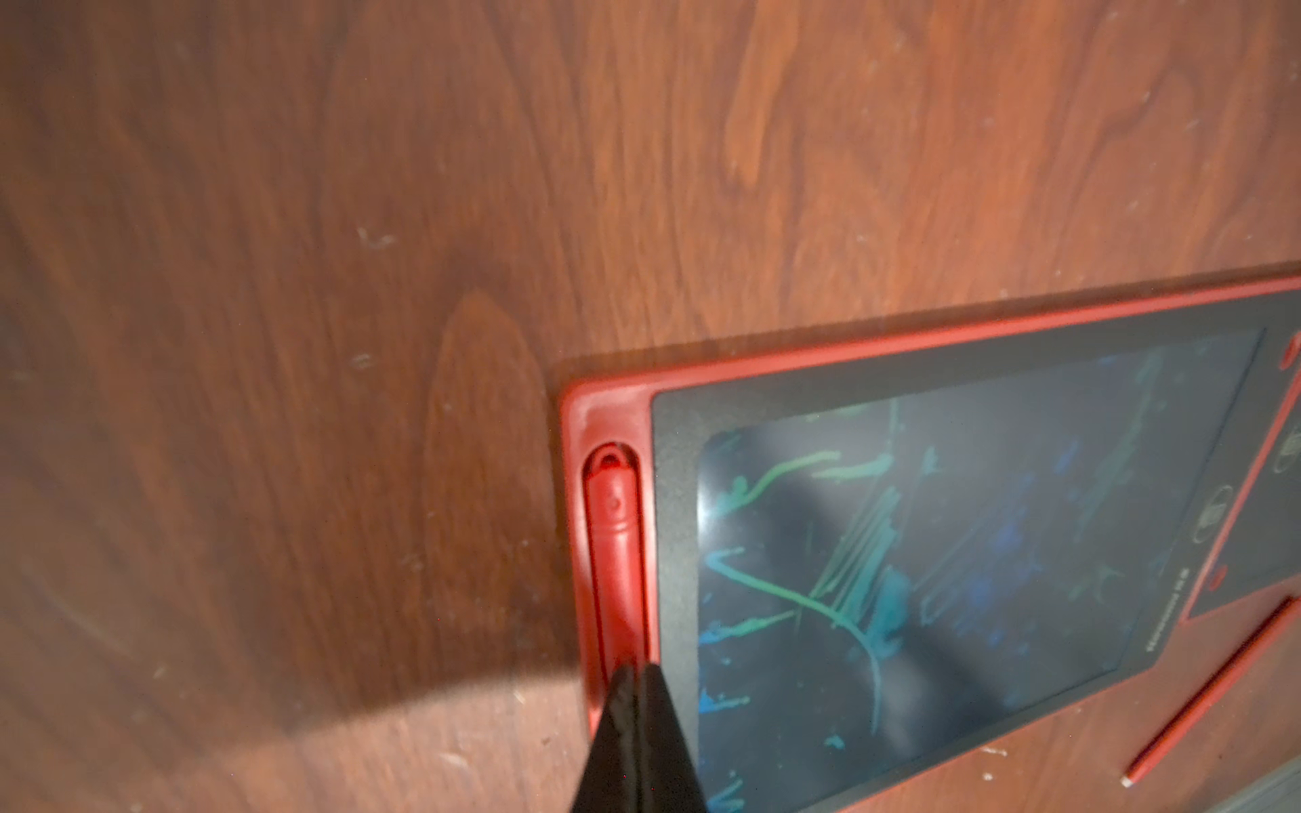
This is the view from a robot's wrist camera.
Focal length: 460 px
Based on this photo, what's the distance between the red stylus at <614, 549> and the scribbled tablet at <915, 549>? Roughly 77 millimetres.
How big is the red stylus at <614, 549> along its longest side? Somewhere around 42 millimetres.
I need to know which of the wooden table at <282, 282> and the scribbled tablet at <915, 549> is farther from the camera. Farther: the scribbled tablet
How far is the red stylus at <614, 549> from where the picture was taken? Around 81 millimetres.
